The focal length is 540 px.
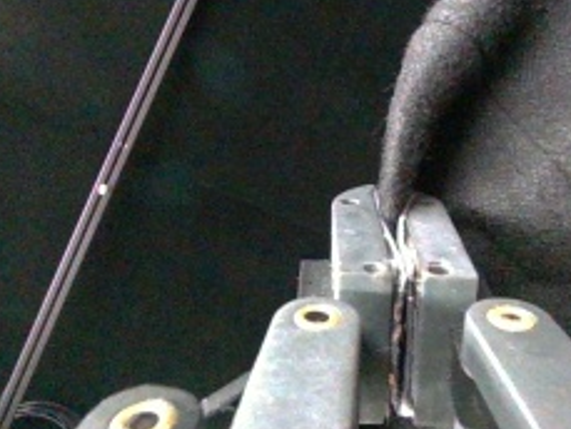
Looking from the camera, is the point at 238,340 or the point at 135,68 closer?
the point at 135,68

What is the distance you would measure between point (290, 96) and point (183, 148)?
0.266 meters

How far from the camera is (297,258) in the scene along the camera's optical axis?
1328mm

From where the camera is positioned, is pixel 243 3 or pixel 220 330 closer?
pixel 243 3

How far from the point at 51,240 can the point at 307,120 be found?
61.2 centimetres

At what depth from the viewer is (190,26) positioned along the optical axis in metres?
1.151

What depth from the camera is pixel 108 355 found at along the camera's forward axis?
130.0 centimetres

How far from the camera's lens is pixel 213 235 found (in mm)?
1275

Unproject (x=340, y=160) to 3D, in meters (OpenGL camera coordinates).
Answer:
(0.134, 0.129, -1.292)

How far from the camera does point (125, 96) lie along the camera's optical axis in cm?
115.0

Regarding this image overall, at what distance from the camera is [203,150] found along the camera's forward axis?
4.010 ft

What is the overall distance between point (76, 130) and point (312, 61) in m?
0.527

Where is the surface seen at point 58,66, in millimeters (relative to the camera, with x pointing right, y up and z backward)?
(-450, 297, -1115)

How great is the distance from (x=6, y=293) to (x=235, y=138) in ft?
1.920

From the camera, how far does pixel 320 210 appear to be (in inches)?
51.70

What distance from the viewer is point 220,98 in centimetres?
120.1

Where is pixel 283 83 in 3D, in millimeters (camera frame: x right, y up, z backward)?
(-3, 296, -1222)

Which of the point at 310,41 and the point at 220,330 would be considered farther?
the point at 220,330

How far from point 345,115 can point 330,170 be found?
0.135 metres

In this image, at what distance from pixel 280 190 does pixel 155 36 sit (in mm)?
430

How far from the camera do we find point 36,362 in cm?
121.5
